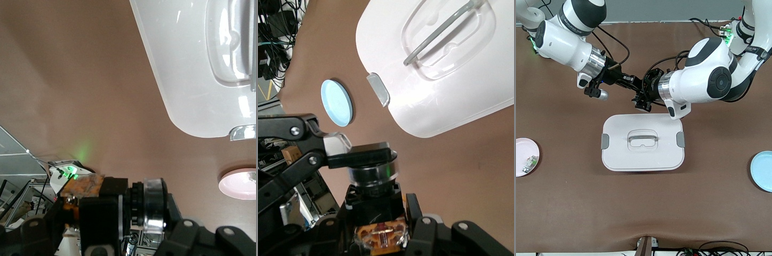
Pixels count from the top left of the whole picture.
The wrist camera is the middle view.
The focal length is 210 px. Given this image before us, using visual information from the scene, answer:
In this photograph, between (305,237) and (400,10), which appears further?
(400,10)

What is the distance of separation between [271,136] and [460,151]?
452 millimetres

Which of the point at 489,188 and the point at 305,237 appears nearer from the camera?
the point at 305,237

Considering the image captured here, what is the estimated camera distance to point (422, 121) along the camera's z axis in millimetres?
341

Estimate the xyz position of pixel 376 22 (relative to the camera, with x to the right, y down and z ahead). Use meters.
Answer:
(-0.016, -0.170, 0.330)

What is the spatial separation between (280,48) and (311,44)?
0.849 feet

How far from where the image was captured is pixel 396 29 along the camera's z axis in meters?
0.311

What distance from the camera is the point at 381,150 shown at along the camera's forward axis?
128mm

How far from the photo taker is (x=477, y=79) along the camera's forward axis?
0.253m

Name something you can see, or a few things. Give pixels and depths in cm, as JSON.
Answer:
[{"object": "orange switch", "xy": [382, 236], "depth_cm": 13.4}]

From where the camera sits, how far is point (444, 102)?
29.9 cm

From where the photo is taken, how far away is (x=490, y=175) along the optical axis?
0.461 meters

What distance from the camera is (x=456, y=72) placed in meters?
0.270

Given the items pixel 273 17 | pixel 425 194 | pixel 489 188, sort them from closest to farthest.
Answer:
pixel 489 188
pixel 425 194
pixel 273 17

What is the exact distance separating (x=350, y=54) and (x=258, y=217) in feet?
1.976

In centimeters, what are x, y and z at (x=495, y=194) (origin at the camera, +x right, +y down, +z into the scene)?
(25.6, 15.6, 47.0)

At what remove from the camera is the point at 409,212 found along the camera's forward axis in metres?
0.134

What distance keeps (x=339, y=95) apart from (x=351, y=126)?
0.418 feet
